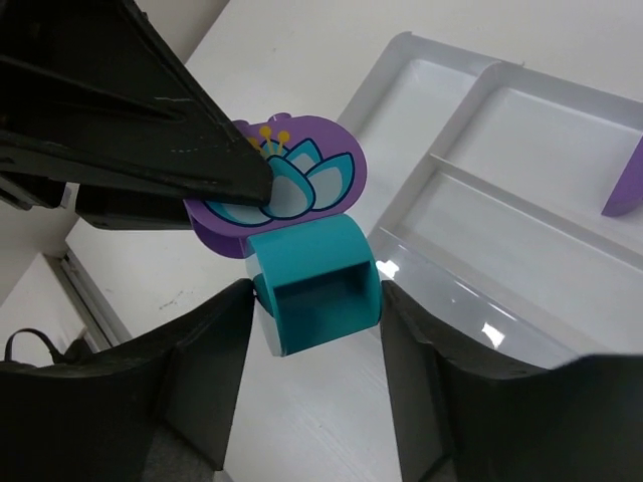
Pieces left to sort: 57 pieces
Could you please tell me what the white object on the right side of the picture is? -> A divided tray
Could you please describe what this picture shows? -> Black gripper fingers surround a teal block and a purple piece with a flower design, above a white surface with a divided white tray.
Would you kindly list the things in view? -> Gripper fingers, teal block, purple flower-patterned piece, white compartment tray, another purple piece, black cable
10 cm: is pixel (585, 217) farther than that from the camera? True or false? -> True
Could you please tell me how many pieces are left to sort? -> 57 pieces
What's the range from the camera to the purple lego at (291, 186)? -> Approximately 13.0 cm
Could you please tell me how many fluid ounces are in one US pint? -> 16 US fluid ounces
What distance separates pixel (386, 158) from pixel (333, 443)? -> Approximately 27.9 cm
Is pixel (570, 279) or is pixel (333, 443) the farther one from the camera? -> Pixel (333, 443)
